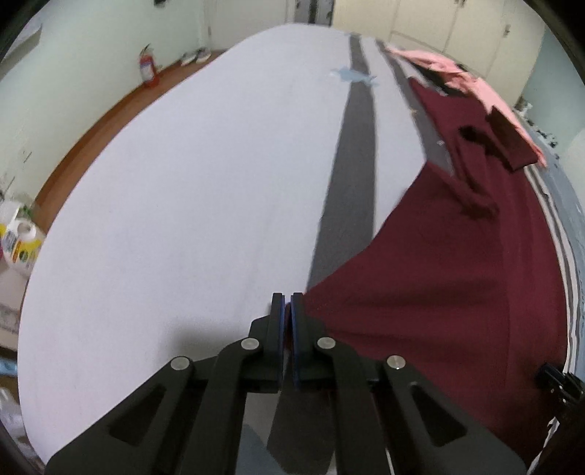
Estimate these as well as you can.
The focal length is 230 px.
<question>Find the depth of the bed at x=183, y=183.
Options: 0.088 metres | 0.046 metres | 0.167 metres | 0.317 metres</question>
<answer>0.167 metres</answer>
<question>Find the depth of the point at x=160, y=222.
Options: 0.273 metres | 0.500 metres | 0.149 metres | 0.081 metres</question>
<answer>0.149 metres</answer>
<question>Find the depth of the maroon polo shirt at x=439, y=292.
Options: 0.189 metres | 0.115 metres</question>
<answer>0.115 metres</answer>
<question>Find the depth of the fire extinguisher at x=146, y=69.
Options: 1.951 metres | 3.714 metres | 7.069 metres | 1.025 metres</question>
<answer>1.025 metres</answer>
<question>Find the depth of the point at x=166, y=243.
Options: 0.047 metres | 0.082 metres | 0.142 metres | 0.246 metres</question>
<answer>0.142 metres</answer>
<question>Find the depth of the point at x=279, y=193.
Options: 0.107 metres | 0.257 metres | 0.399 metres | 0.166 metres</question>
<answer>0.166 metres</answer>
